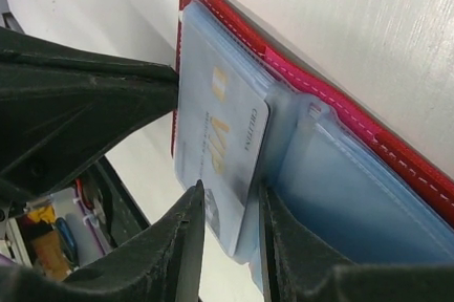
**What's the depth to the silver-grey card @ (219, 128) in m? Tell me briefly.**
Looks like 0.151 meters.

**How far to the side of the end effector does the silver-grey card @ (219, 128) lie in m? Tell me briefly.**
Approximately 0.004 meters left.

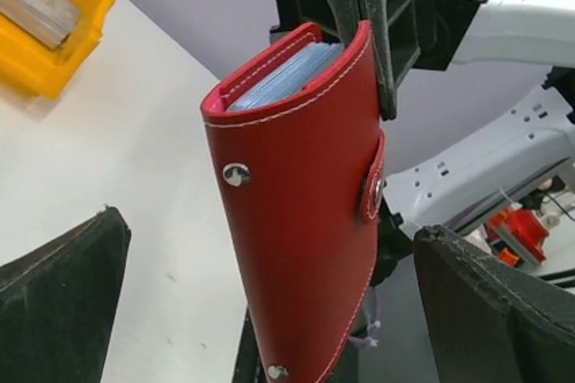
**What's the depth to the yellow-orange bin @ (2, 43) in m? Tell me briefly.**
Looks like 0.444 meters.

**How far to the side of the end effector does the yellow-orange bin lie in m? Tell me briefly.**
Approximately 0.239 meters left.

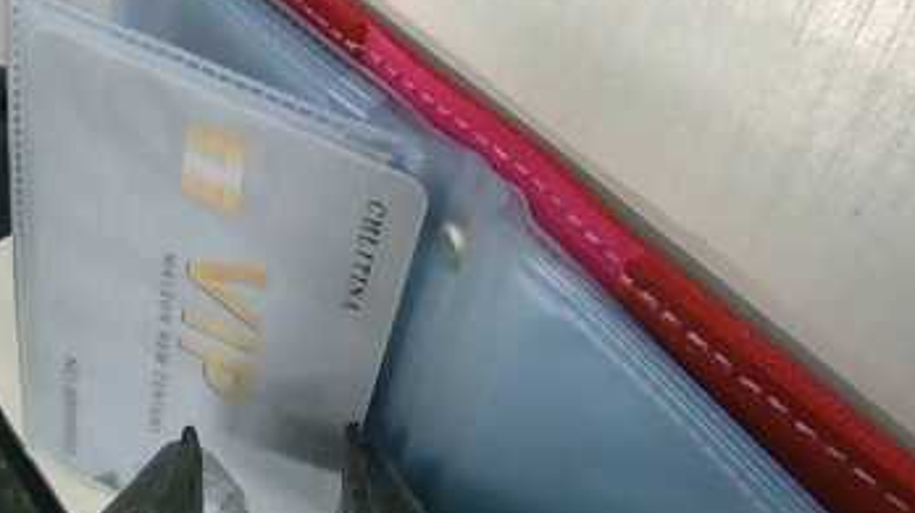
**What's the depth to the holder @ (729, 361) in m? Tell me briefly.**
Looks like 0.093 meters.

**How far to the side of the end effector does the holder @ (729, 361) lie in m? Tell me briefly.**
Approximately 0.043 meters right.

